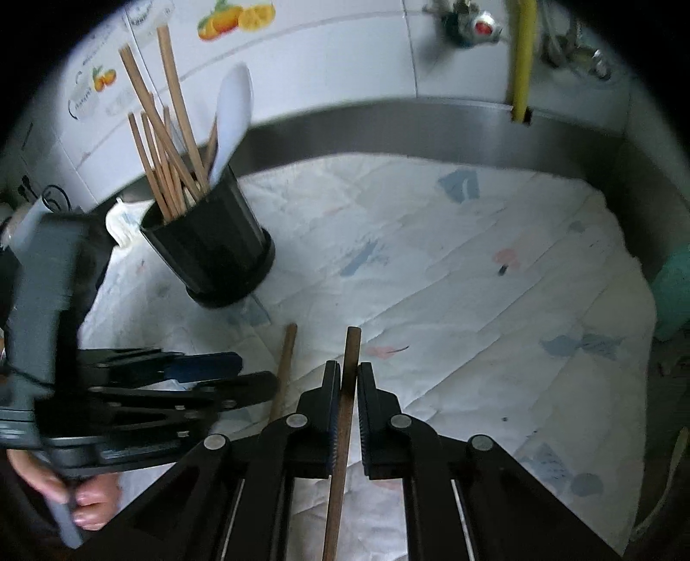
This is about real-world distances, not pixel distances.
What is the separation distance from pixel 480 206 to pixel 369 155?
0.449 feet

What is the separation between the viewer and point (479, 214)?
9.61 inches

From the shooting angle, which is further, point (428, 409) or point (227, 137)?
point (227, 137)

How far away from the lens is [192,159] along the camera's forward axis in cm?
15.1

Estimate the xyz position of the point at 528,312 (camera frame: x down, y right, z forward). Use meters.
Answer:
(0.012, 0.150, 0.181)

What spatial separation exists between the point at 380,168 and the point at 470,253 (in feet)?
0.449

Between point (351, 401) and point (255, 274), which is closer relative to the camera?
point (351, 401)

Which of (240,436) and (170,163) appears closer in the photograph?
(240,436)

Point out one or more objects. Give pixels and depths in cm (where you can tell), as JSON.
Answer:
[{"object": "black utensil holder", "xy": [211, 255], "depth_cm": 20.7}, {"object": "darker chopstick", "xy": [352, 345], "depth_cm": 12.9}, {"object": "yellow hose", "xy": [522, 56]}, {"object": "white spoon", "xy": [235, 112], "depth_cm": 17.4}]

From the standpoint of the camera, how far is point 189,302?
0.264 m

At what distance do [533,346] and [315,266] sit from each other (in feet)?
0.679

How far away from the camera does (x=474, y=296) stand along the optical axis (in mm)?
201

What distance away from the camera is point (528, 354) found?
6.40 inches

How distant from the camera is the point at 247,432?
0.173 meters

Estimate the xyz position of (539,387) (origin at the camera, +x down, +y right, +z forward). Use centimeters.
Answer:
(6.5, 14.0, 14.6)

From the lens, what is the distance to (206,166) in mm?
214

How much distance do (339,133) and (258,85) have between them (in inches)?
4.82

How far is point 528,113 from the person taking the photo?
0.190 m
